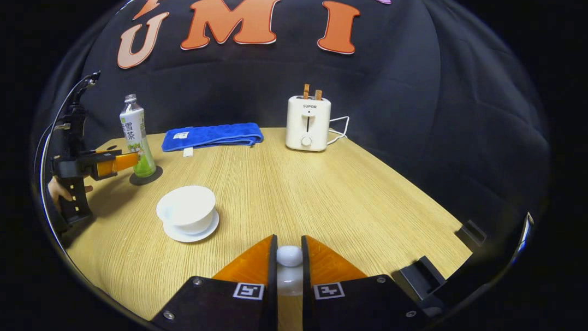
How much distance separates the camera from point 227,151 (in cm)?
49.8

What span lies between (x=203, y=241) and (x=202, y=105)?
1.977 feet

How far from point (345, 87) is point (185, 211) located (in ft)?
2.468

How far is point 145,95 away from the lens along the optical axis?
0.475m

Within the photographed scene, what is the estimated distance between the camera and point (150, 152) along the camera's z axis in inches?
12.61

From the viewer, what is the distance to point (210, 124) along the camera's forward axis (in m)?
0.644

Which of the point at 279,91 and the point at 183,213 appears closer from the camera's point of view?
the point at 183,213

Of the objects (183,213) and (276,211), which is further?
(276,211)

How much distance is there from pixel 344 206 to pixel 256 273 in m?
0.235

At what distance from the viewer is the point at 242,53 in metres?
0.504

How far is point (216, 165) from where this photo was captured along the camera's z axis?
1.344ft

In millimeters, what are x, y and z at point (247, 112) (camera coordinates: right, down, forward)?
(-188, -241, 659)

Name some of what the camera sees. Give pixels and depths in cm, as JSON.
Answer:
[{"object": "teacup lid", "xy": [289, 258], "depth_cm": 11.1}, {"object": "table", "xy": [351, 200], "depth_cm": 30.6}, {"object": "toaster", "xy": [308, 123], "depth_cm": 48.8}]

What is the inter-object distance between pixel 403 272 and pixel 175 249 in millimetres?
282

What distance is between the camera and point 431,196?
62.4 cm

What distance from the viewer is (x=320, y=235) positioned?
0.225 m

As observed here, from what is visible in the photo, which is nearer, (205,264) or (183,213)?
(205,264)

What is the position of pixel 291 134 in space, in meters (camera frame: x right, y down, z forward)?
(-0.008, -0.106, 0.516)
